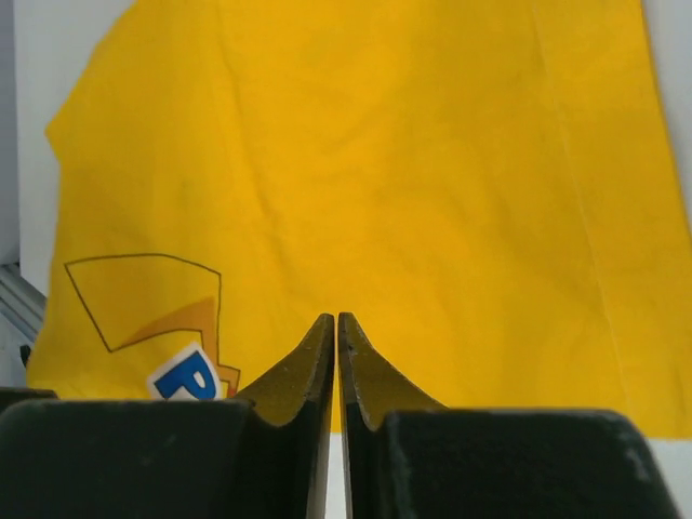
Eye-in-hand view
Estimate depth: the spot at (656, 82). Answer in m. 0.195 metres
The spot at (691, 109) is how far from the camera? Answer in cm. 19.1 centimetres
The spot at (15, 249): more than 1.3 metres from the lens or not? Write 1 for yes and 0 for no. 0
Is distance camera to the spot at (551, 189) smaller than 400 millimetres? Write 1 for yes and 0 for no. 1
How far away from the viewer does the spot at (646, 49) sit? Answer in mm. 195 millimetres
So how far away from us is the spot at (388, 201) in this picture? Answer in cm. 27.5 centimetres
